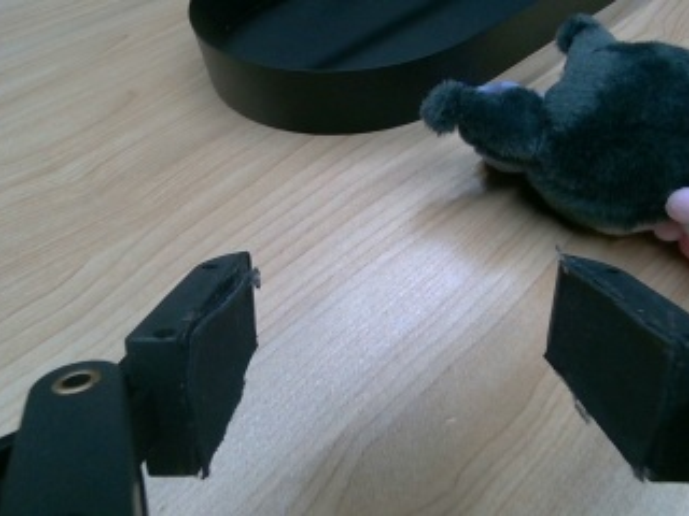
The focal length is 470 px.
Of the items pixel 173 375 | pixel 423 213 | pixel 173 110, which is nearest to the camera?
pixel 173 375

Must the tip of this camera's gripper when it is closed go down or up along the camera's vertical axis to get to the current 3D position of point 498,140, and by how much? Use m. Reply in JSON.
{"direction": "up", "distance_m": 0.046}

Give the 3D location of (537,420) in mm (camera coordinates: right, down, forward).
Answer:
(53, 45, 127)

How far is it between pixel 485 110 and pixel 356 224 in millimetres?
60

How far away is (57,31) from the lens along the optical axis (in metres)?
0.296

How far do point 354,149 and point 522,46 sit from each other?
102 mm

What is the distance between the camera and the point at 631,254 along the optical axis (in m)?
0.156

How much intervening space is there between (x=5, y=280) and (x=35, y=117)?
106mm

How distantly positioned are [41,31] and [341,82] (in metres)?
0.228

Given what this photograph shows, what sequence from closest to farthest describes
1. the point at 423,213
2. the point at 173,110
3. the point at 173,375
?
1. the point at 173,375
2. the point at 423,213
3. the point at 173,110

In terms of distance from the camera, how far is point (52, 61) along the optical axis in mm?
272

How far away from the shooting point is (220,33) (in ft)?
0.844

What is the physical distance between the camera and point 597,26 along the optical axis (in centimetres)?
18.4

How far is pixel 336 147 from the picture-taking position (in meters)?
0.204

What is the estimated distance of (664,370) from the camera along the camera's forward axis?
66mm

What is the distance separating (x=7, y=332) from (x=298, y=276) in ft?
0.331

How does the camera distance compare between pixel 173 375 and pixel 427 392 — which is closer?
pixel 173 375

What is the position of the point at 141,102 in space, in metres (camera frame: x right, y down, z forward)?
(-0.103, -0.079, 0.239)

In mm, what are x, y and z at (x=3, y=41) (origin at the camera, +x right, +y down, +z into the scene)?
(-210, -133, 292)

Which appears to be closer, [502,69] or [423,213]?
[423,213]

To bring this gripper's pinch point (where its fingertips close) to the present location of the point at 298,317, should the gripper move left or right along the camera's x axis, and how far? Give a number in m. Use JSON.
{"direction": "left", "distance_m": 0.028}

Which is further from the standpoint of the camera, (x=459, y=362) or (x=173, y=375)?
(x=459, y=362)

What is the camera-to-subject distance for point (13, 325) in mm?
163

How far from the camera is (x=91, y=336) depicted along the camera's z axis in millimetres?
158

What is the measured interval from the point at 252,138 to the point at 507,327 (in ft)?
0.451

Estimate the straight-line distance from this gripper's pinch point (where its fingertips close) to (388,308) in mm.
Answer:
41

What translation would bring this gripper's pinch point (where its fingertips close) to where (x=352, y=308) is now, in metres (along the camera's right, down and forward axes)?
(-0.010, 0.009, 0.041)
